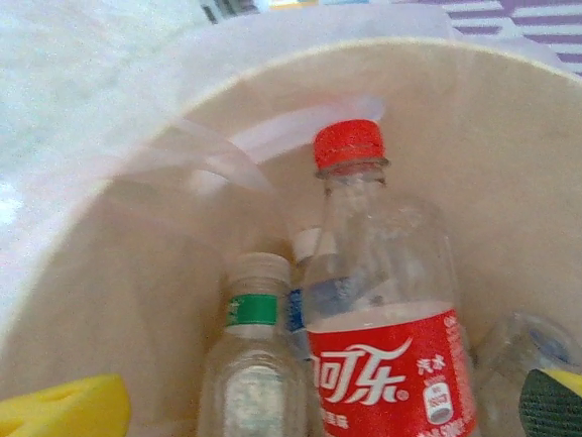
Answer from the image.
approach-axis distance from the fingertips to the bin at column 526, row 151 (metres): 0.103
required lateral move for the bin at column 526, row 151: right
Aim at the bin at column 526, row 151 image vertical direction: up
